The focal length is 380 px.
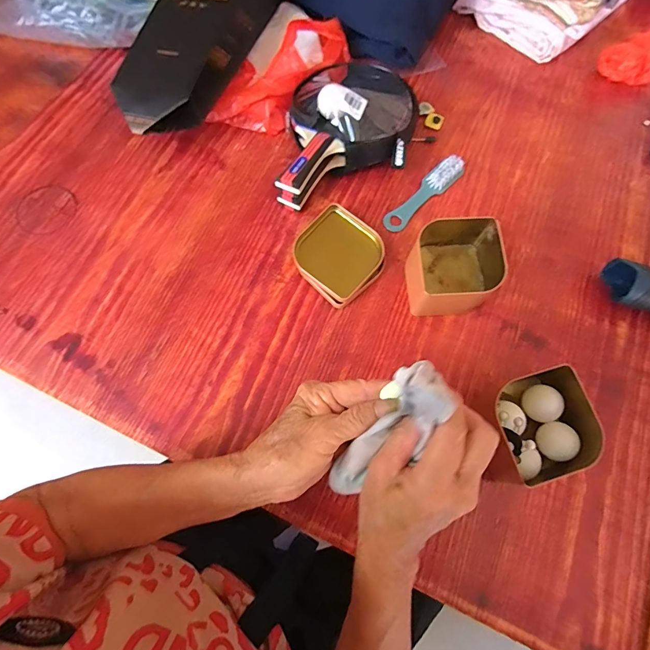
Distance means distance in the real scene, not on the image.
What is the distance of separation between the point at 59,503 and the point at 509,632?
412 millimetres

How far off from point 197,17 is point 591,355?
2.133 ft

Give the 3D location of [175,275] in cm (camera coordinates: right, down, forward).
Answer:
(-18.4, -6.1, 46.8)

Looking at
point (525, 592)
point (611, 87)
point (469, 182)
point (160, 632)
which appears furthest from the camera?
point (611, 87)

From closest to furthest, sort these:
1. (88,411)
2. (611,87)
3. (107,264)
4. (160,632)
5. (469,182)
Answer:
(160,632), (88,411), (107,264), (469,182), (611,87)

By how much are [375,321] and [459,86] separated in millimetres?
422

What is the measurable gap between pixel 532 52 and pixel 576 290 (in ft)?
1.361

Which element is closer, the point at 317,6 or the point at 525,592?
the point at 525,592

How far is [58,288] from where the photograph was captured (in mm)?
458

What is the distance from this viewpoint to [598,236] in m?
0.498

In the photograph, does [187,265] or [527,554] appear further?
[187,265]

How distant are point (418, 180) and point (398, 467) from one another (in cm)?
41.2

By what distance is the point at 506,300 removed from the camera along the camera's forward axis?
0.465 meters

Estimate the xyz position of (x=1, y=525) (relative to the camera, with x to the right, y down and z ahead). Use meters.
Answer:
(-0.213, 0.132, 0.248)

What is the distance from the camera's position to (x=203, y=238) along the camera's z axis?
19.09 inches

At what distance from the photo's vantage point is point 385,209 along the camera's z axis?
1.669 feet

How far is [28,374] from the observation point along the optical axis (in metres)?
0.425

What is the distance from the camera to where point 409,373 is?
0.257 meters

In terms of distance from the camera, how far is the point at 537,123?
1.855ft

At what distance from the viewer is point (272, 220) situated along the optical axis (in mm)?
497

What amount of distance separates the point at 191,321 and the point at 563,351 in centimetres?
44.2

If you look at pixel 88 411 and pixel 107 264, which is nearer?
pixel 88 411

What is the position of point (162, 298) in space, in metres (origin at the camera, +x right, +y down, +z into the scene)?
(-0.196, -0.032, 0.457)
